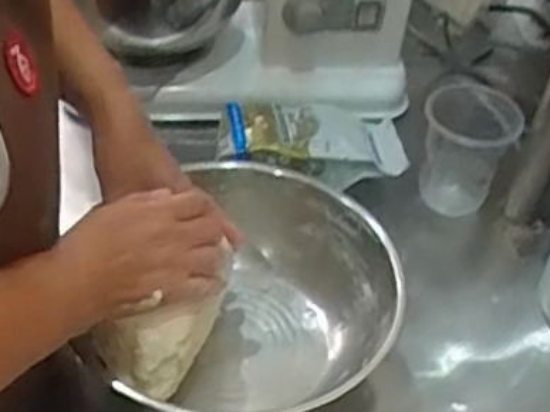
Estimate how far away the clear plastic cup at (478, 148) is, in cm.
86.6
